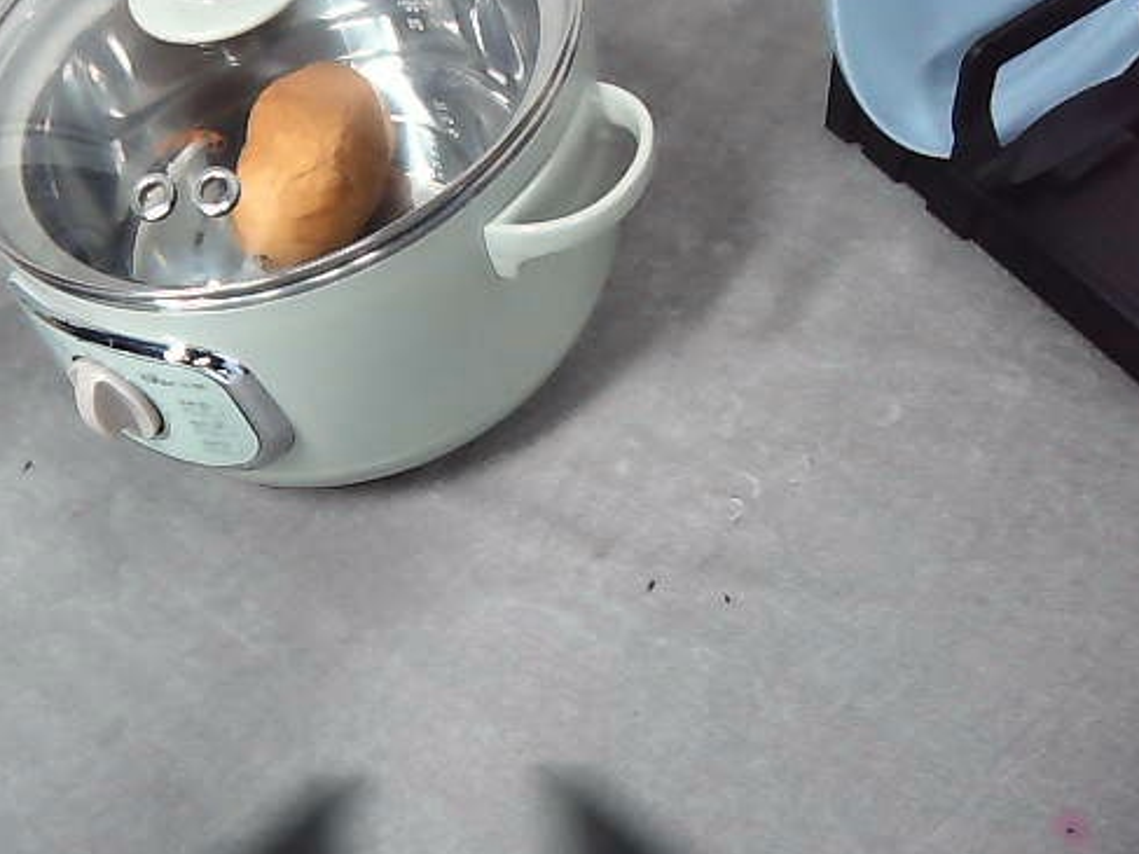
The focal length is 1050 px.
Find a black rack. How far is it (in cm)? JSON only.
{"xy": [1070, 204], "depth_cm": 44.0}
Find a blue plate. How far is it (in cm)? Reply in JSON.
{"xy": [899, 40], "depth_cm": 42.3}
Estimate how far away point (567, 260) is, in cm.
39.1
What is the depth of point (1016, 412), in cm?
41.2
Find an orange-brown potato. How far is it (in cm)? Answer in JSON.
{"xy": [316, 157], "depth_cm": 41.7}
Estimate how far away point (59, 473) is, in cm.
50.1
